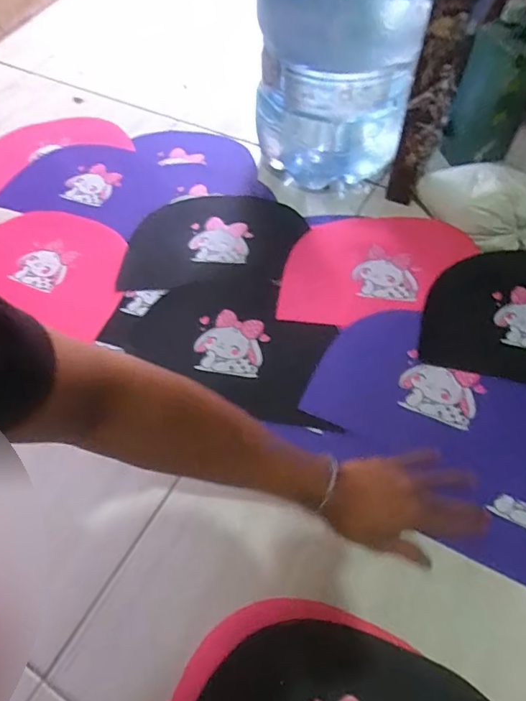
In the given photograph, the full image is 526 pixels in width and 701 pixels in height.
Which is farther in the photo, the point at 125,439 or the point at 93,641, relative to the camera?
the point at 93,641

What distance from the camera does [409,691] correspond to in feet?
1.421

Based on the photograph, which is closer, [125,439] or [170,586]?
[125,439]

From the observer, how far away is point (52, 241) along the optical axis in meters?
0.726

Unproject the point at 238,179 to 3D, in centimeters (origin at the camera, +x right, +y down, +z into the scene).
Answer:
(-4.5, -29.5, 83.1)

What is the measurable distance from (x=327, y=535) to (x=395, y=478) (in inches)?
3.95

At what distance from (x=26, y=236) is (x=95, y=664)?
0.603m

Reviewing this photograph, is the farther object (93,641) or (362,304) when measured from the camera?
(362,304)

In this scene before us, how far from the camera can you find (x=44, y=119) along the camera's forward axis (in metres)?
0.917

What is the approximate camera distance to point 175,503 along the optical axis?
524 millimetres

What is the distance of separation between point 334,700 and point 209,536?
0.183 metres

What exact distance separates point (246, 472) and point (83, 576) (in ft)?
0.747

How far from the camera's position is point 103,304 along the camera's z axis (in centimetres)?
67.6

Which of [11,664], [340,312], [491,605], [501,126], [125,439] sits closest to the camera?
[125,439]

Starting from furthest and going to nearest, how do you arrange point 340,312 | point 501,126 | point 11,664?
point 501,126 > point 340,312 > point 11,664

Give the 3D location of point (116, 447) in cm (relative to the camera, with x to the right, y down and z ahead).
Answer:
(-10.5, 6.9, 33.3)

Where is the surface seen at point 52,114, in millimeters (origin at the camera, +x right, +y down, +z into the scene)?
(-418, -467, 921)

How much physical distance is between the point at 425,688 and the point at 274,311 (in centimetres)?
44.1

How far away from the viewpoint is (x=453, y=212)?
0.723 metres

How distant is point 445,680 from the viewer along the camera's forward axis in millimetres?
437

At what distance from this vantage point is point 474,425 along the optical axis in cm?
58.2

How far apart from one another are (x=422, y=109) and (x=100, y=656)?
2.459 ft

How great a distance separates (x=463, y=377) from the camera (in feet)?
1.998
